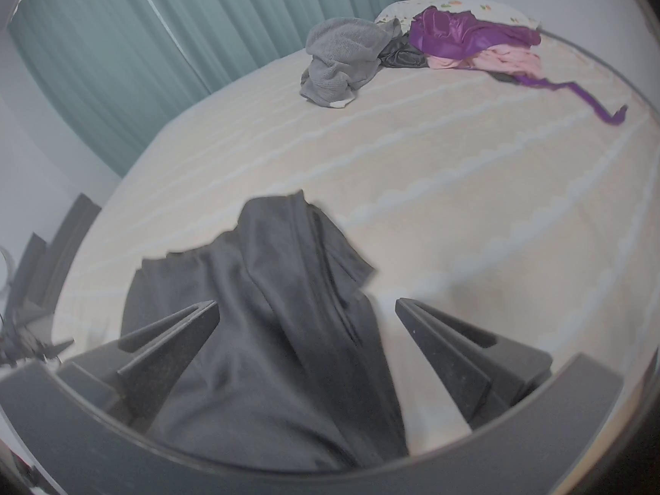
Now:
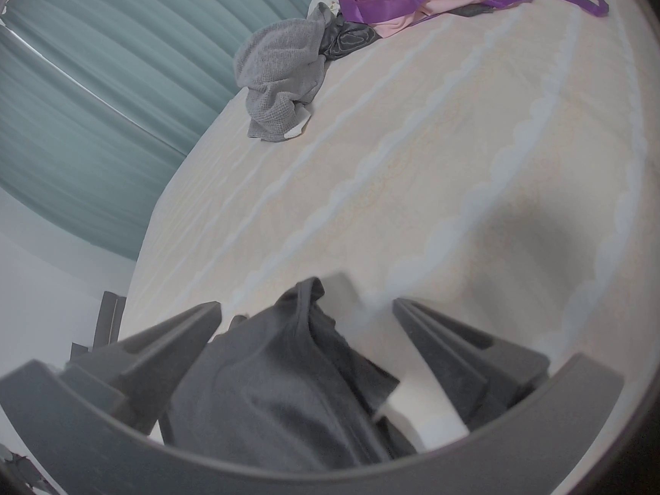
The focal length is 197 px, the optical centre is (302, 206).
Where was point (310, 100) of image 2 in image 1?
[357, 88]
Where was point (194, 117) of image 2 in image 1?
[232, 60]
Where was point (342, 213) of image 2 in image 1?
[360, 160]
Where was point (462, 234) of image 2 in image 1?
[428, 187]
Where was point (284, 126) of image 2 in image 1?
[333, 96]
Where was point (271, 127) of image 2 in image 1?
[323, 93]
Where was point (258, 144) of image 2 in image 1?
[303, 103]
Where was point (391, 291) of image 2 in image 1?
[379, 204]
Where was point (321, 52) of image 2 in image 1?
[379, 57]
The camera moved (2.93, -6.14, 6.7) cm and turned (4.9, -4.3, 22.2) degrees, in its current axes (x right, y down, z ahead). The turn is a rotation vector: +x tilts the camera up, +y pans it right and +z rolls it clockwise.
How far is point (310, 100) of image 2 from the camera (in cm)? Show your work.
Same point in image 1: (357, 88)
Lens distortion: too large to triangulate
Depth by eye ≈ 26.4 cm
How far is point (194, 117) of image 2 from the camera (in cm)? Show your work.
Same point in image 1: (232, 60)
Lens distortion: too large to triangulate
Depth by eye ≈ 121.7 cm
